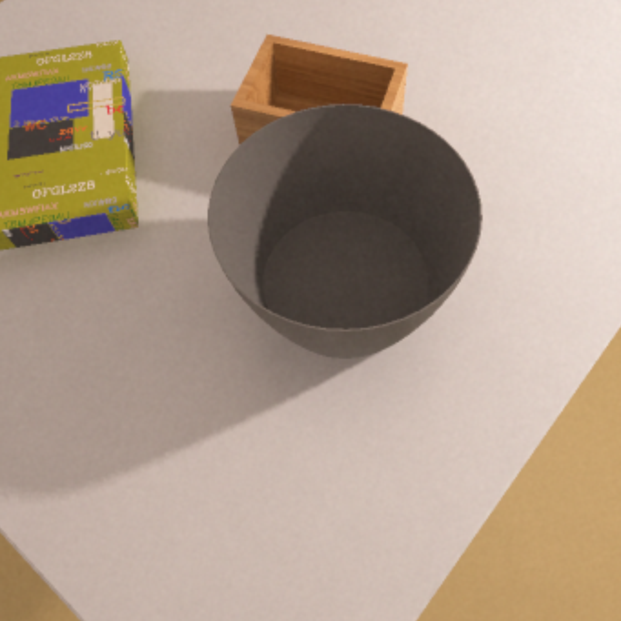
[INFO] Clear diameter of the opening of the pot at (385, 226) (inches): 5.8
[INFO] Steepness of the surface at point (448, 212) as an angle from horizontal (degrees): 77
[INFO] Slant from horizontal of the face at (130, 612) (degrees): 0
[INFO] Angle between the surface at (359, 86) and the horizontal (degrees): 90
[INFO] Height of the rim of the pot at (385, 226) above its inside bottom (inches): 3.2
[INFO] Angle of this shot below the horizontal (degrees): 63
